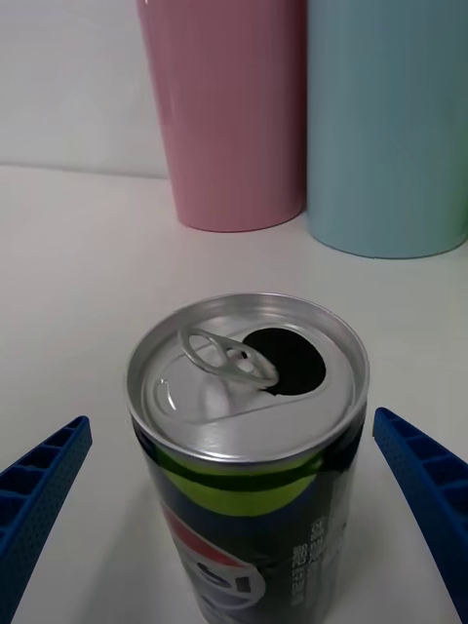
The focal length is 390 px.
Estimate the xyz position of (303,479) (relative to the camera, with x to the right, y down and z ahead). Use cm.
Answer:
(1.3, 3.0, 6.9)

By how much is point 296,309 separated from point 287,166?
318 millimetres

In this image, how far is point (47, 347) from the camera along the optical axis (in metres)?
0.268

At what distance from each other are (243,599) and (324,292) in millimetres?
230

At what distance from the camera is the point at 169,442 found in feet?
0.230

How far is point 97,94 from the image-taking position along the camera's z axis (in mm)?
570

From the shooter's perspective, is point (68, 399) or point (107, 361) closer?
point (68, 399)

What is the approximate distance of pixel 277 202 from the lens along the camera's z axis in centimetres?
39.6

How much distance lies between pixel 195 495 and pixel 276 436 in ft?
0.064

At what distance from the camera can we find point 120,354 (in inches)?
10.03

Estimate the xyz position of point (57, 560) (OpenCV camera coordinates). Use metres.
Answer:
(-0.069, 0.098, 0.151)

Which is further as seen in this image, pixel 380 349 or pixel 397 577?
pixel 380 349

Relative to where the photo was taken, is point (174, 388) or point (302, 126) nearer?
point (174, 388)

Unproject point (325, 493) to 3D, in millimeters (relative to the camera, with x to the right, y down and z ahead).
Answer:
(19, 36, 76)

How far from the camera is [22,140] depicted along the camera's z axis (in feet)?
2.340

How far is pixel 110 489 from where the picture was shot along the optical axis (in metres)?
0.174

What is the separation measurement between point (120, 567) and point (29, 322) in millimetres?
210

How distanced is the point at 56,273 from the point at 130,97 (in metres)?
0.329

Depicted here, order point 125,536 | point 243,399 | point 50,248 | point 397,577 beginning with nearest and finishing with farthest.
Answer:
point 243,399 → point 397,577 → point 125,536 → point 50,248

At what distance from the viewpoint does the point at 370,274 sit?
0.311 meters

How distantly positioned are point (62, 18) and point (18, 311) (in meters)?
0.469

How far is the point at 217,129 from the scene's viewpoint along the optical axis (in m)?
0.346

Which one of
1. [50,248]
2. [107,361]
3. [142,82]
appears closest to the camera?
[107,361]
